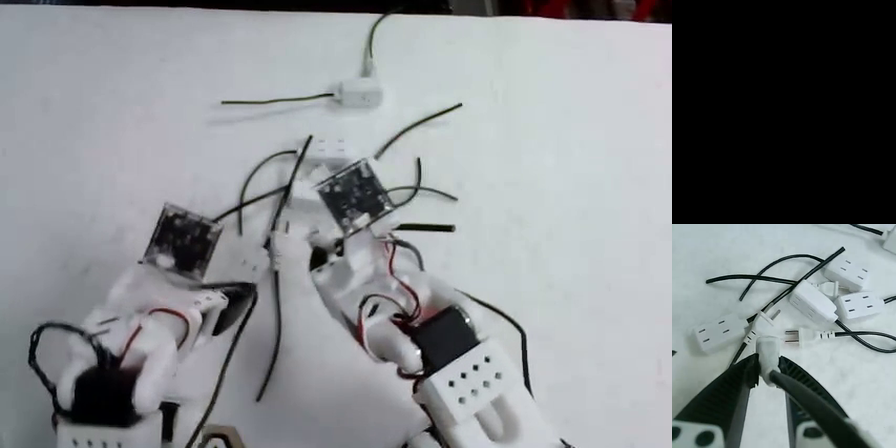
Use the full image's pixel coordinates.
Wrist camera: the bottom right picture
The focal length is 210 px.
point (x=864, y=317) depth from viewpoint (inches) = 9
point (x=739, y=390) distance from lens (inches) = 4
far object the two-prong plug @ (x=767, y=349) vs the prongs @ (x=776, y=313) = prongs
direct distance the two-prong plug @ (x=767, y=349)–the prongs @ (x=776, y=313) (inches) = 5
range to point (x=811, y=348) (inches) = 9
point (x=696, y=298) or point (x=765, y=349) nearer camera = point (x=765, y=349)
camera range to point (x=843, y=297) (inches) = 9
